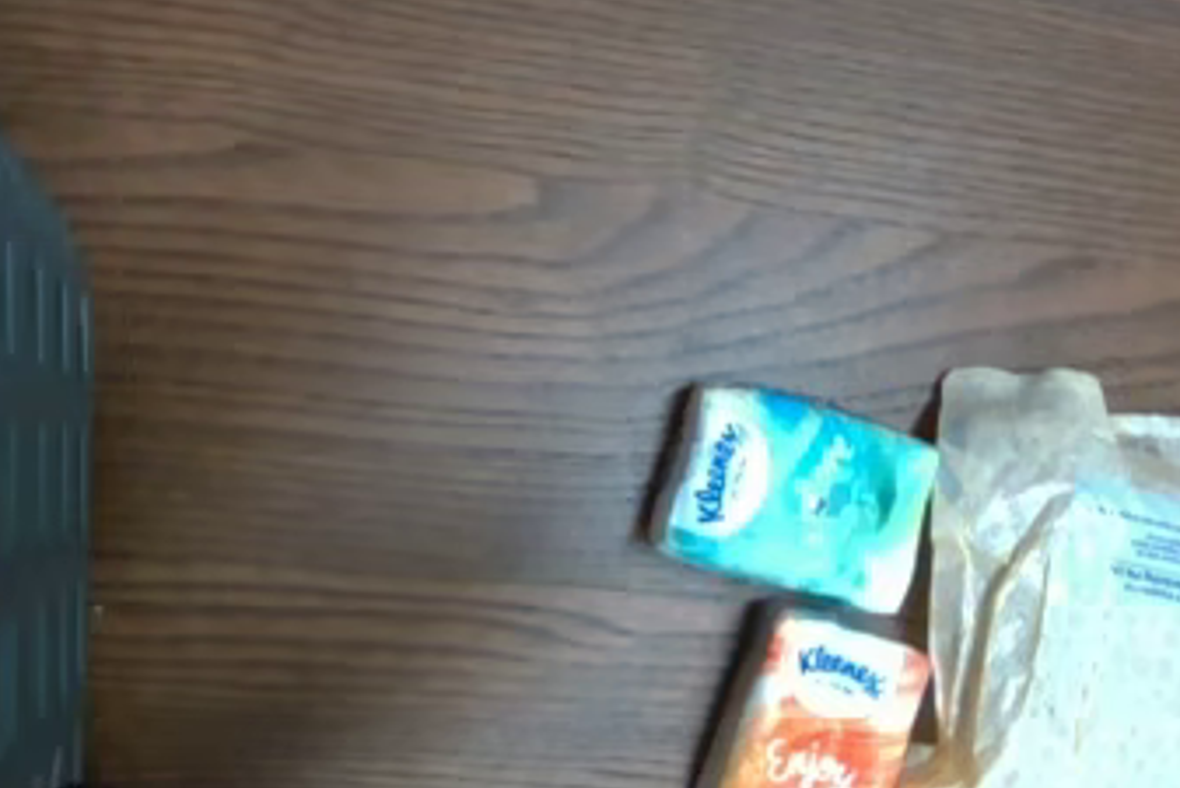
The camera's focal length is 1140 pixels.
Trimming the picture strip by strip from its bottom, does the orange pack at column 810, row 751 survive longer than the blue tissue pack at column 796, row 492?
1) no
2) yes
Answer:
1
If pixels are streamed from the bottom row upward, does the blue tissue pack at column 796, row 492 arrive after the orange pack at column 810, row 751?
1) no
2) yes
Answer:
2
